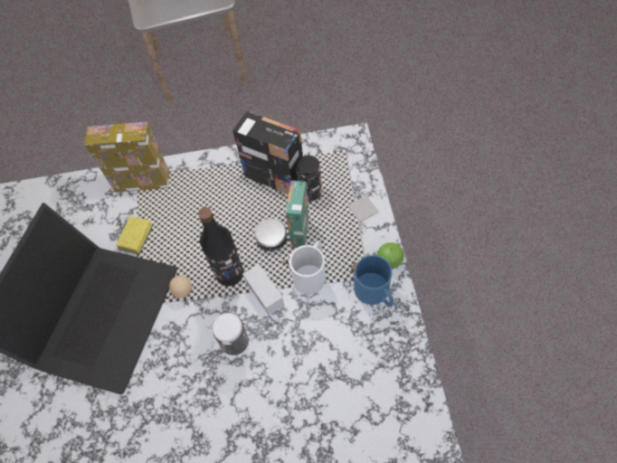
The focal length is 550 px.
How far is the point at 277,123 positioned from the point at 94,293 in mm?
640

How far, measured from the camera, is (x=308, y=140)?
164.0 centimetres

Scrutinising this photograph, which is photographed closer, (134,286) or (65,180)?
(134,286)

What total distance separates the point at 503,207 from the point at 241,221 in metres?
1.301

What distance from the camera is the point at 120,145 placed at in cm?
140.0

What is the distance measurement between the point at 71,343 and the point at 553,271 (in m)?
1.757

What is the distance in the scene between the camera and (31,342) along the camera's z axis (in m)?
1.302

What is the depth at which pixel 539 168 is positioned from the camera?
242.1 cm

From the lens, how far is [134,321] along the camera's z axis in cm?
136.9

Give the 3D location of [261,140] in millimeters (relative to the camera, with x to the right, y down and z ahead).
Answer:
(-119, -227, 1381)

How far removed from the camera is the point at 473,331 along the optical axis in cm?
207.4

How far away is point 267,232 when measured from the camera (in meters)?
1.448

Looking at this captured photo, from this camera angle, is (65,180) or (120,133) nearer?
(120,133)

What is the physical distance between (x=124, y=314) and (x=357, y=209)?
2.185ft

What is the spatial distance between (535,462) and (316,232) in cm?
112.5

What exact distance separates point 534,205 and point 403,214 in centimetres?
55.1

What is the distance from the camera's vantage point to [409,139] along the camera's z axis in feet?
8.319

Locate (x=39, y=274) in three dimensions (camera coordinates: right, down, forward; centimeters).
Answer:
(-64.3, 10.3, 131.3)

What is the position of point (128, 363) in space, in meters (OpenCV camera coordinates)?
(-0.430, 0.318, 1.315)

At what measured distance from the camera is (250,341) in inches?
52.87
